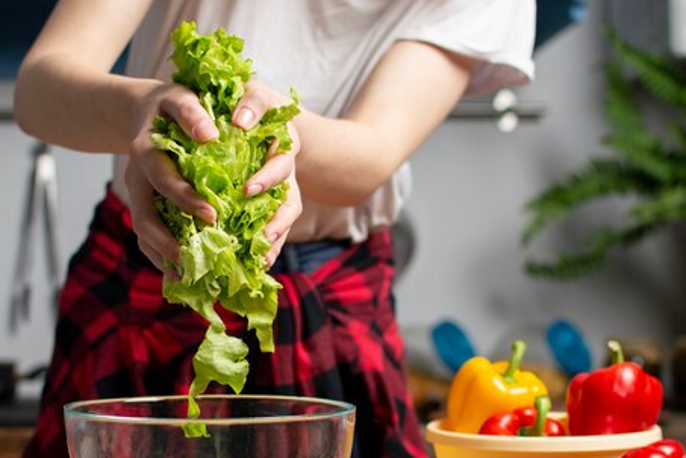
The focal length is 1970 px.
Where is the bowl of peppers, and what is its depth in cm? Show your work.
Location: (541, 432)
Edges: (426, 429), (659, 426)
Apparent span = sqrt((659 - 426)**2 + (429 - 426)**2) = 233 px
Physical span ~ 20.5 cm
Distance from the camera = focal length * physical span / apparent span = 1970 * 20.5 / 233 = 173.3 cm
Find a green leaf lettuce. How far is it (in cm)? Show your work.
Location: (238, 216)
Edges: (205, 434), (217, 31)
Apparent span = sqrt((217 - 205)**2 + (434 - 31)**2) = 403 px
Physical span ~ 31.1 cm
Distance from the camera = focal length * physical span / apparent span = 1970 * 31.1 / 403 = 152.0 cm
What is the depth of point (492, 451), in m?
1.709
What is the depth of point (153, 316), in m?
1.980
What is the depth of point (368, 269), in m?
2.094
